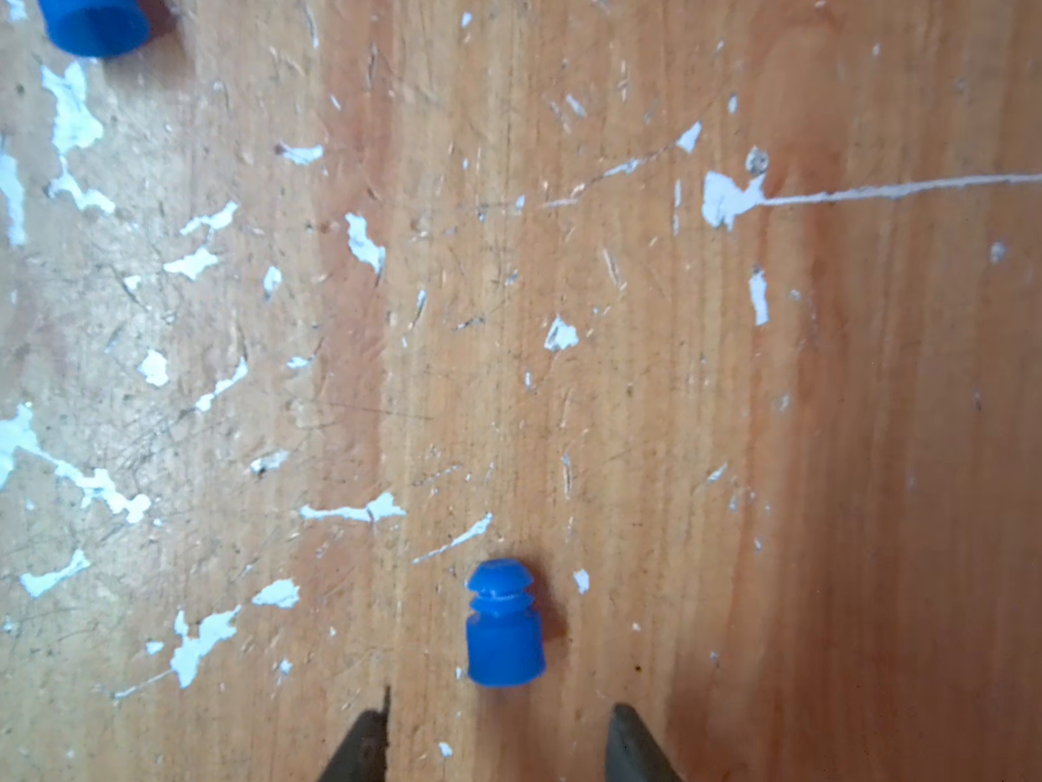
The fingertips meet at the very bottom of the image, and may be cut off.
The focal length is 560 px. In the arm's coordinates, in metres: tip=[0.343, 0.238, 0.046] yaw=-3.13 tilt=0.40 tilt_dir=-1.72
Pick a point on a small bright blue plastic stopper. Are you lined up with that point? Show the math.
Small bright blue plastic stopper: at (504, 623)
Spot straight below the gripper: (495, 675)
Gap right in the image: about 0.002 m
Gap up in the image: about 0.009 m
Image right, in the arm's axes = (cos(yaw), sin(yaw)) = (cos(-3.13), sin(-3.13)) = (-1.000, -0.012)
Image up, in the arm's axes = (-sin(yaw), cos(yaw)) = (0.012, -1.000)
Move = gap right * image right + gap up * image up = 0.002 * (-1.000, -0.012) + 0.009 * (0.012, -1.000) = (-0.002, -0.009) m
Target = tip + move = (0.343, 0.238) + (-0.002, -0.009) = (0.341, 0.229) m
Length of the move = sqrt((-0.002)^2 + (-0.009)^2) = 0.009 m
Lined up (within 0.02 m)? 0.009 < 0.02, so yes
